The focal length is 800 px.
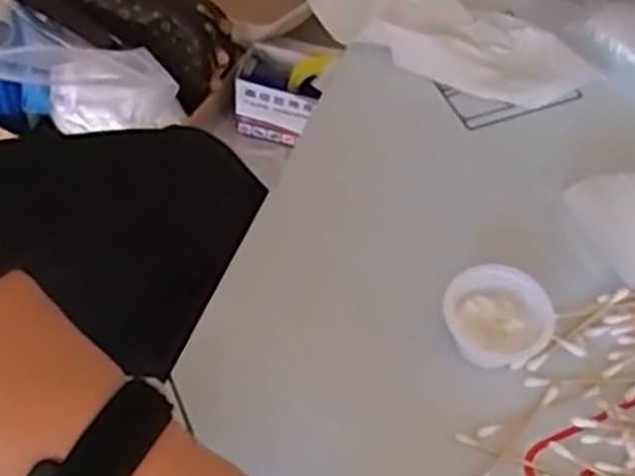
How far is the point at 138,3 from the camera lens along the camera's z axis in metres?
0.980

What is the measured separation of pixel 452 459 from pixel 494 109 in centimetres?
23.4

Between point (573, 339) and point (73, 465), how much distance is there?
0.841 feet

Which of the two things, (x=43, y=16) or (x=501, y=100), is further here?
(x=43, y=16)

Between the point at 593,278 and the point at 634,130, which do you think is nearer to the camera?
the point at 593,278

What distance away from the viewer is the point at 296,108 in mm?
1009

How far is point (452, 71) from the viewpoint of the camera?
1.687 ft

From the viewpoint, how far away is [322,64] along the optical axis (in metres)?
0.995

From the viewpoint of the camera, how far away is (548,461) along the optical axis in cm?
37.8

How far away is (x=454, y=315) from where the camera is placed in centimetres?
40.2

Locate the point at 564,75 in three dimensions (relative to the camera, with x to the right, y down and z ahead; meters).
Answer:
(0.161, -0.106, 0.517)

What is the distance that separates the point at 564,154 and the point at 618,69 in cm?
9.4

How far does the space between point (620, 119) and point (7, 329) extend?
1.280ft

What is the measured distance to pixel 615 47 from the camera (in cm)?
52.6

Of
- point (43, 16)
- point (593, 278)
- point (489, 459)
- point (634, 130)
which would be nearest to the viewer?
point (489, 459)

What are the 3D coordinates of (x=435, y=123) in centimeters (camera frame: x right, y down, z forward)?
(7.6, -7.4, 51.0)

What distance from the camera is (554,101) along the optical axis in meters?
0.511

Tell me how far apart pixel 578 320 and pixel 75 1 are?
2.590ft

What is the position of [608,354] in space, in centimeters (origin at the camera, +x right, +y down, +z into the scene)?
(15.2, 6.1, 41.3)

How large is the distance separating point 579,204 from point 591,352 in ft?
0.292

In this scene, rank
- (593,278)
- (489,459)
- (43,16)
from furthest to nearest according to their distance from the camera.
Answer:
1. (43,16)
2. (593,278)
3. (489,459)

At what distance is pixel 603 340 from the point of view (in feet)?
1.367
